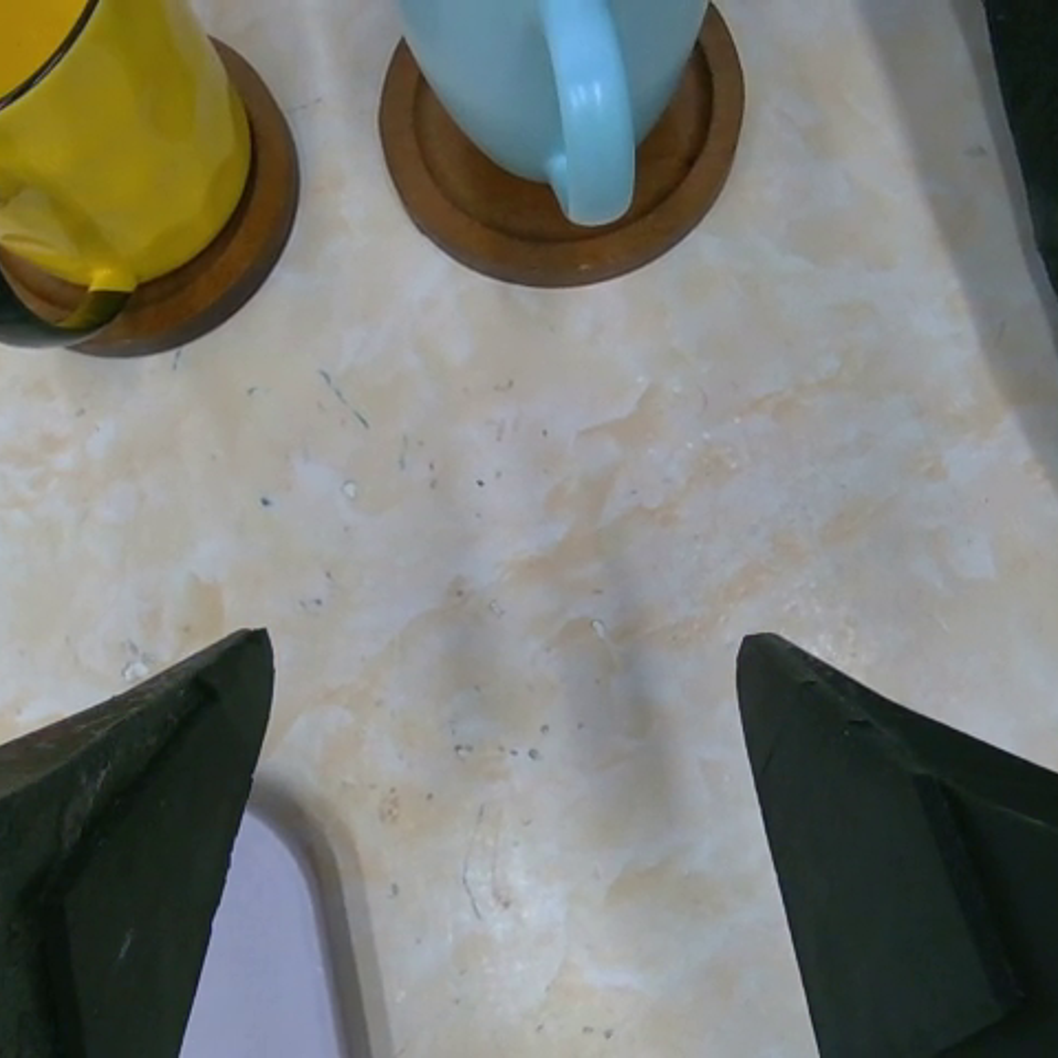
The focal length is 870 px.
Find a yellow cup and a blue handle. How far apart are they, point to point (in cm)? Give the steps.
Yellow cup: pixel (69, 133), depth ≈ 19.3 cm
Blue handle: pixel (594, 170), depth ≈ 16.4 cm
Difference in the image plane ≈ 11.8 cm
Depth difference = 19.3 − 16.4 = 2.9 cm
Distance = √(difference in the image plane² + depth difference²) = √(11.8² + 2.9²) = 12.2 cm
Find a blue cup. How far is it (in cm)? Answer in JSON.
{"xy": [558, 56], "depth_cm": 15.7}
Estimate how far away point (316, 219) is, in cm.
27.1
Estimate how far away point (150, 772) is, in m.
0.101
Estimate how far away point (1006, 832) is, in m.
0.070
